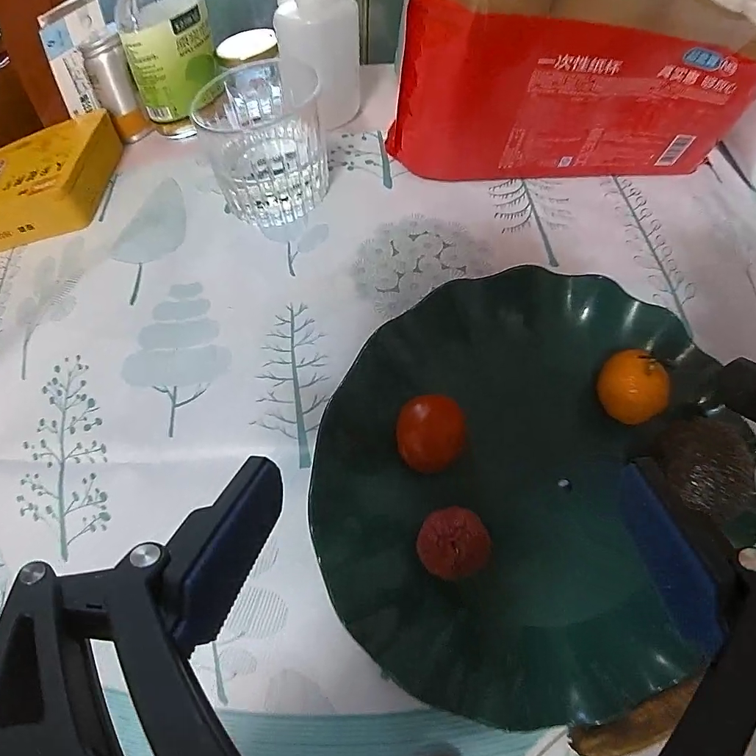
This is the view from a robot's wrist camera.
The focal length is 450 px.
### If the image is rotated 180 degrees, which side of the tomato at 429,427 does the bottle at 163,23 end up on: right or left?
(A) right
(B) left
A

### Suppose the bottle at 163,23 gets carried past the tomato at 429,427 to its far side. Would it go right or left across the image?
(A) left
(B) right
B

### Reading the image line by line, starting at the top like a page of text, which of the tomato at 429,427 or the bottle at 163,23 comes later?
(A) the bottle
(B) the tomato
B

